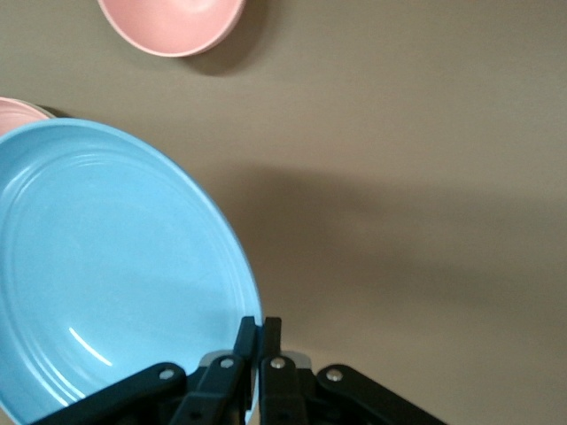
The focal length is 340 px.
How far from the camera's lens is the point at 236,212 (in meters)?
0.39

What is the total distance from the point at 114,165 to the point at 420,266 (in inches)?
12.50

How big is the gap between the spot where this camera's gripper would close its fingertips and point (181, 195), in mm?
80

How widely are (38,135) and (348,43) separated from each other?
27.2cm

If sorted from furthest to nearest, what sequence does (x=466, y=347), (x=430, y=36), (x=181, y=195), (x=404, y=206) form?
(x=466, y=347) → (x=404, y=206) → (x=430, y=36) → (x=181, y=195)

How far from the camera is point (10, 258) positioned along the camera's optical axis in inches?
7.47

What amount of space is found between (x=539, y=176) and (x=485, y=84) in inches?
4.14

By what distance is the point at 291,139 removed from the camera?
1.167ft

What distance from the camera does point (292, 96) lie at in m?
0.34

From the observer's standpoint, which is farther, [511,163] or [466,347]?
[466,347]

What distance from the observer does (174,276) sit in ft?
0.58

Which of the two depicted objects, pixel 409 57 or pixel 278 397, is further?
pixel 409 57

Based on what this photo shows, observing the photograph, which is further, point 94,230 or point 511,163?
point 511,163

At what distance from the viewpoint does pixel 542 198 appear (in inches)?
13.27

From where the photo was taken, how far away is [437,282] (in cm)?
37.3

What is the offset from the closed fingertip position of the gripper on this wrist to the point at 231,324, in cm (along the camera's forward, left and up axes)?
(1.0, 1.7, 0.4)

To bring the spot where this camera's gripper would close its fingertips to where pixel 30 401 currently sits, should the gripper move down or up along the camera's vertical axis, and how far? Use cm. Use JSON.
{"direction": "down", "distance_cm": 4.5}

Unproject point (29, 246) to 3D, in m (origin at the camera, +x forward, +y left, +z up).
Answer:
(0.188, 0.142, -0.018)

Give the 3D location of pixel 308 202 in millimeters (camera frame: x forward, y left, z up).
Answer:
(370, -25, 12)

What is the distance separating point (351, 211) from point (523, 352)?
0.25 m

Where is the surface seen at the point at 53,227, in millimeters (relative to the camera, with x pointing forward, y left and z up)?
(183, 125, -7)

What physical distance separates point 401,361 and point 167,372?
1.197 ft

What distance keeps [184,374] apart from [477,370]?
1.318 ft

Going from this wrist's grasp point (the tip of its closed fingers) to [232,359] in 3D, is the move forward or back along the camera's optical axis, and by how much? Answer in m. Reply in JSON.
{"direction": "back", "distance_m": 0.044}

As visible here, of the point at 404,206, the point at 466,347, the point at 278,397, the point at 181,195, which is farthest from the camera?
the point at 466,347

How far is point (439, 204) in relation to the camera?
0.35 metres

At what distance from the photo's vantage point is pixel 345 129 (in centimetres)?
34.6
